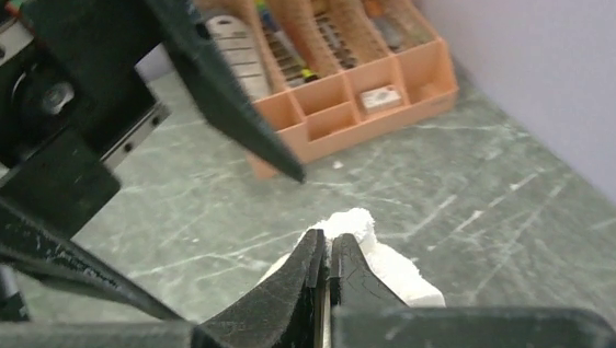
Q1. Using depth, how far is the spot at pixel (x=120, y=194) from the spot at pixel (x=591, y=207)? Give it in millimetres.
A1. about 655 millimetres

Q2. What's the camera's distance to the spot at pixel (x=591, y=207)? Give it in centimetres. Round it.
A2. about 62 centimetres

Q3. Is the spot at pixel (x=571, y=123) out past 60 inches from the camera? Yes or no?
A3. no

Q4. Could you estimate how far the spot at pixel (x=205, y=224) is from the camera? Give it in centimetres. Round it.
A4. about 65 centimetres

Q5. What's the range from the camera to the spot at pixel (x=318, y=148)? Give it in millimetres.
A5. about 679 millimetres

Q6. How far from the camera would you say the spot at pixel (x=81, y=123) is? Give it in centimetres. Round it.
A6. about 23 centimetres

